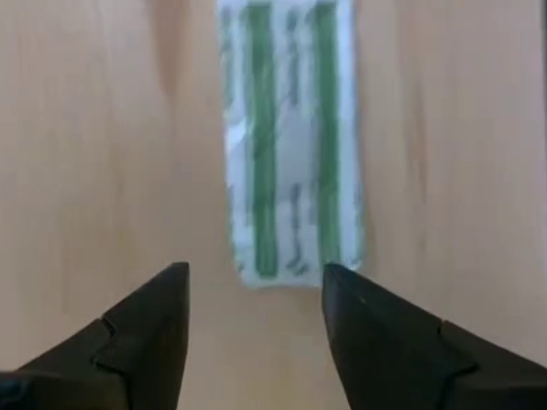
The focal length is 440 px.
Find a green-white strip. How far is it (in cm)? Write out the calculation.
Position in the image: (258, 19)
Edges: (257, 3), (268, 277)
Size in pixels = √((268 − 257)² + (277 − 3)²) = 274 px
True size ≈ 8.2 cm
Depth = focal length × true size ÷ size in pixels = 440 × 8.2 ÷ 274 = 13.2 cm
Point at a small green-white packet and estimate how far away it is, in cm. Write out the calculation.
Position in the image: (293, 188)
Edges: (225, 139), (356, 133)
Size in pixels = √((356 − 225)² + (139 − 133)²) = 131 px
True size ≈ 4.2 cm
Depth = focal length × true size ÷ size in pixels = 440 × 4.2 ÷ 131 = 14.1 cm
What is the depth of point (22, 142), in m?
0.124
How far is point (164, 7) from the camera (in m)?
0.127
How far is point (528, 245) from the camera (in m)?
0.154
